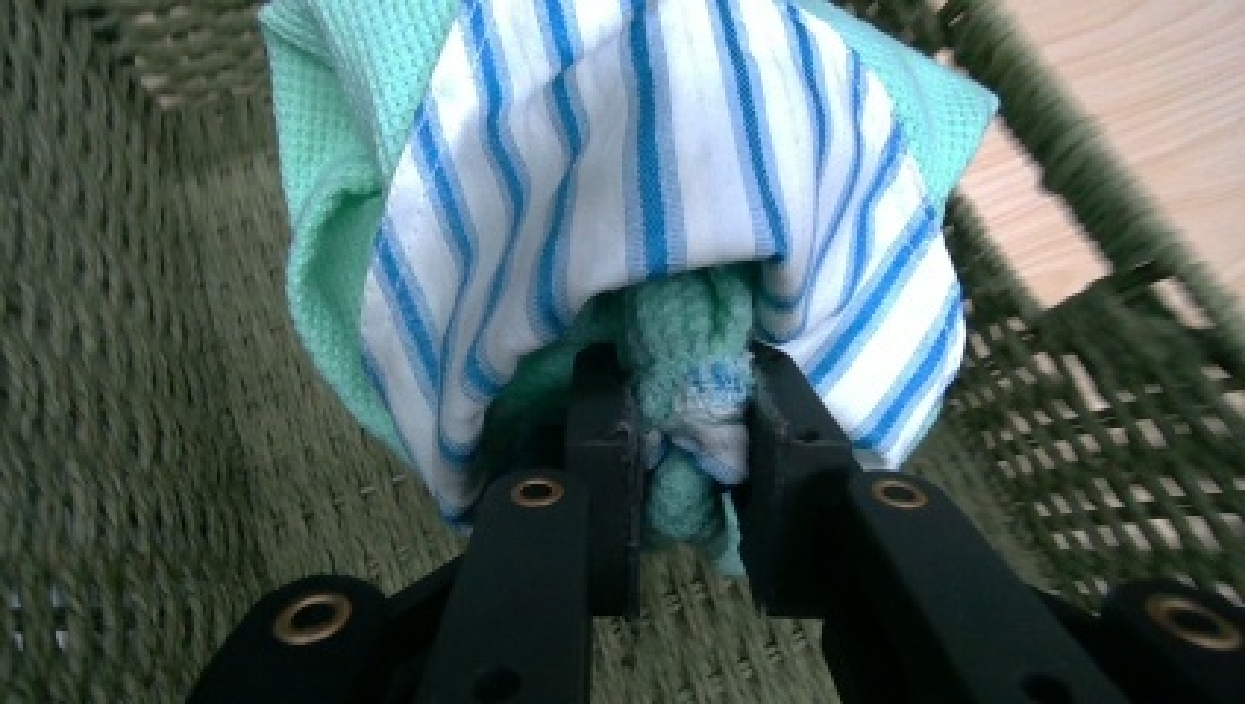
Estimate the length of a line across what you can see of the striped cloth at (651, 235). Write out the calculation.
Physical size ≈ 8.5 cm
Endpoints: (371, 268), (939, 203)
Size in the image = √((939 − 371)² + (268 − 203)²) = 572 px
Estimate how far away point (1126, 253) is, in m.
0.15
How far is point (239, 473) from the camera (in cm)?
22.4
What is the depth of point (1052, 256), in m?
0.28
